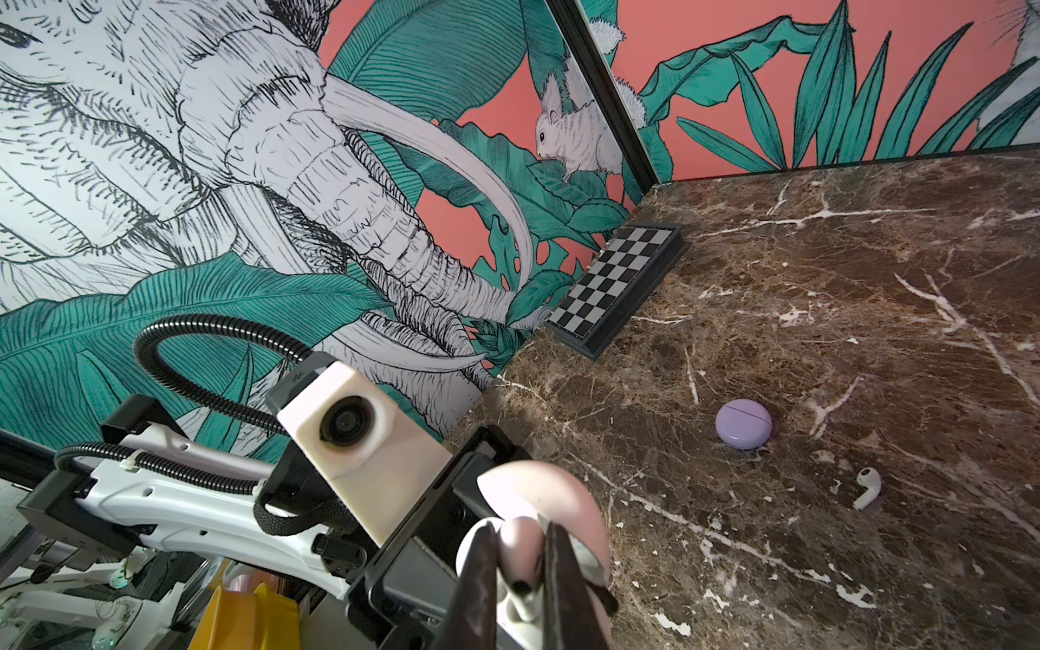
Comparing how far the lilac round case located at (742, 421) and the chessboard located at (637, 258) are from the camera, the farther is the chessboard.
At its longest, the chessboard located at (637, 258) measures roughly 25.1 centimeters.
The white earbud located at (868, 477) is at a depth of 29.1 centimeters.
